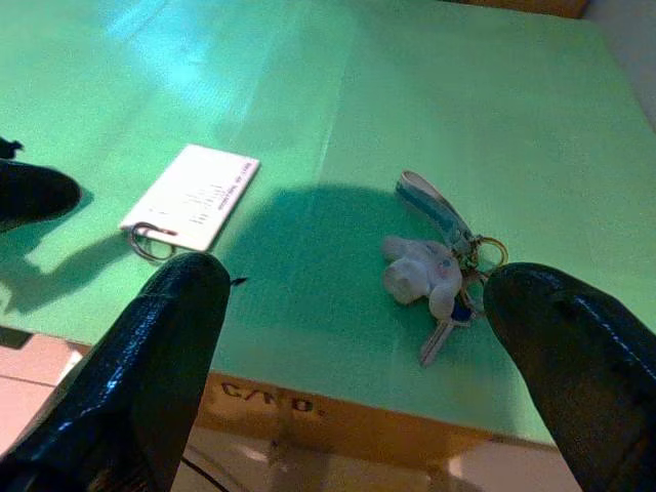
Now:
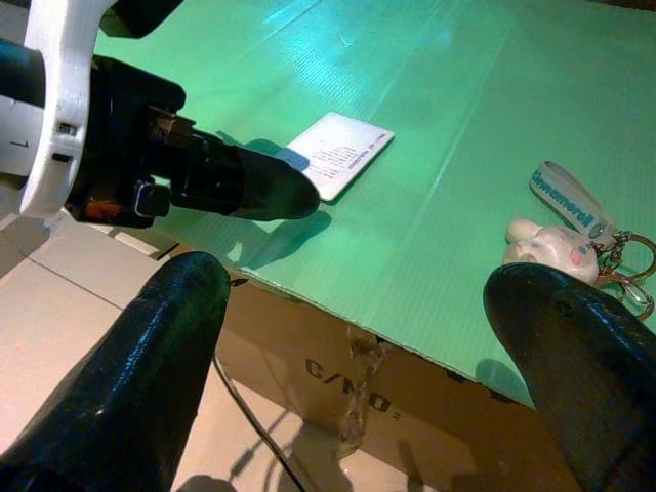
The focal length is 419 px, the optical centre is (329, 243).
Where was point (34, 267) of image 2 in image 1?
out of view
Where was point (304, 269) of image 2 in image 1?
hidden
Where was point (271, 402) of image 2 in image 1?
hidden
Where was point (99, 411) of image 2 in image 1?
on the gripper
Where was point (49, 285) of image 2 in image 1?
out of view
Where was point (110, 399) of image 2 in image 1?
on the gripper
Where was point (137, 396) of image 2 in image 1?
on the gripper
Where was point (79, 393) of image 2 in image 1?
on the gripper
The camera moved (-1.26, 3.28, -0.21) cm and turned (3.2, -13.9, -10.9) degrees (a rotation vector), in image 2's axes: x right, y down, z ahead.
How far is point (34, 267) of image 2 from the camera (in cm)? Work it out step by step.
In image 1: out of view, so can't triangulate
Depth ≈ 85.1 cm
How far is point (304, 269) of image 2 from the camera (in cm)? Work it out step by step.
In image 1: hidden, so can't triangulate
Depth ≈ 21.1 cm
